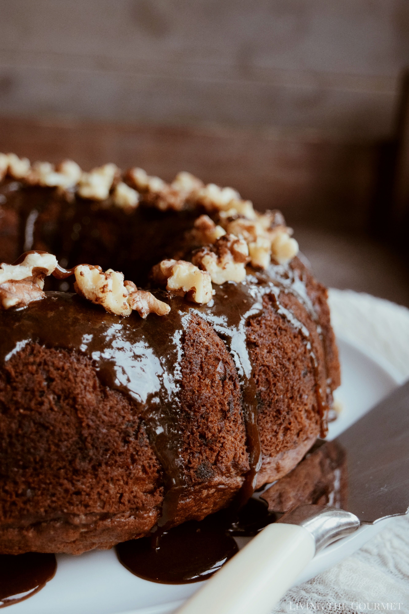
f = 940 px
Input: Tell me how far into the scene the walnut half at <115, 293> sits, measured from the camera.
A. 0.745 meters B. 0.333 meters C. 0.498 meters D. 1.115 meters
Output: B
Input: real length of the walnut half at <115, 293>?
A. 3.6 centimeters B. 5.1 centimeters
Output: A
